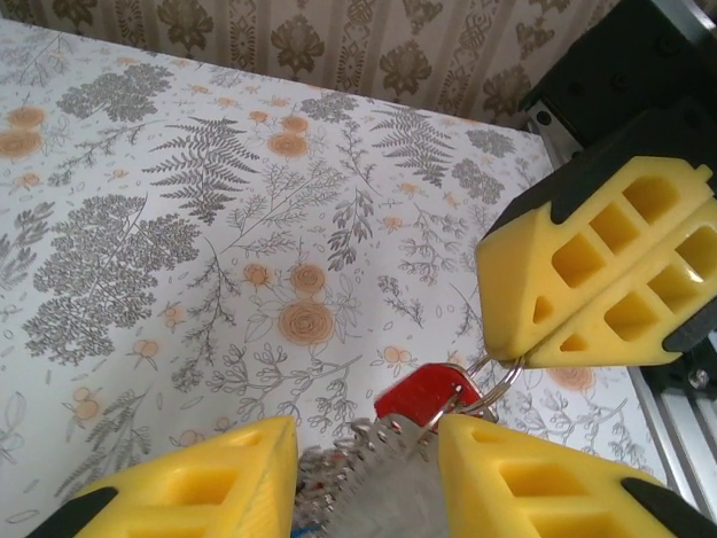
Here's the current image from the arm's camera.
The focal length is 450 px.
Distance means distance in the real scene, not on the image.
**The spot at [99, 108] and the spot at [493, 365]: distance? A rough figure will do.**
44 centimeters

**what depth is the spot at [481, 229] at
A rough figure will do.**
43 centimeters

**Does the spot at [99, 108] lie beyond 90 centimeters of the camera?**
No

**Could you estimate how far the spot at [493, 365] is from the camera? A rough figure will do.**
33 centimeters

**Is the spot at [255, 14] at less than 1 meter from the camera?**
Yes

